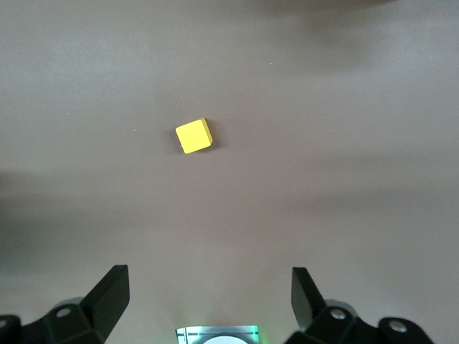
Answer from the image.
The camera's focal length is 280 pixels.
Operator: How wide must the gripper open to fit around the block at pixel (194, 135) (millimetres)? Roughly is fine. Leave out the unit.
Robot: 57
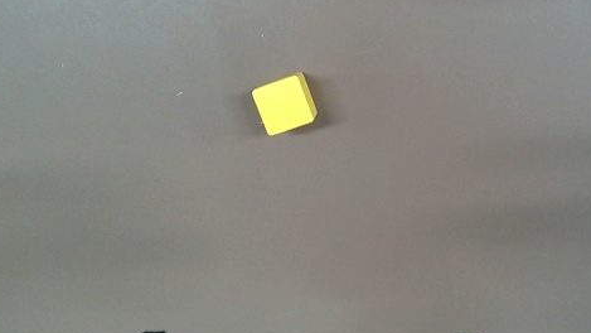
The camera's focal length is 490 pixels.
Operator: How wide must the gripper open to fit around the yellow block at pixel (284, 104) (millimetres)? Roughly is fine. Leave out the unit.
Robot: 57
